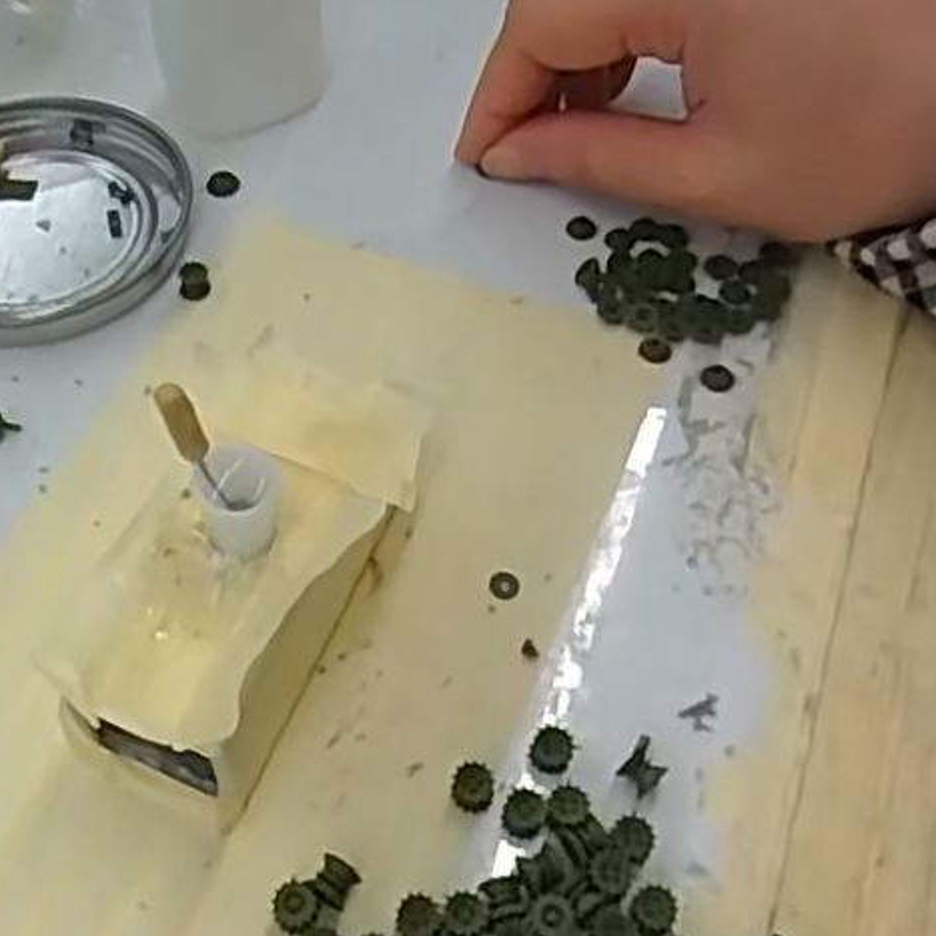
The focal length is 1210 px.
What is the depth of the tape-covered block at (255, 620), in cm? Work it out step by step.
Edges: (337, 373), (123, 777)
Actual size ≈ 8.4 cm
Size in the image = sqrt((337 - 123)^2 + (777 - 373)^2) = 457 px
Depth = focal length * actual size / size in the image = 1210 * 8.4 / 457 = 22.2 cm
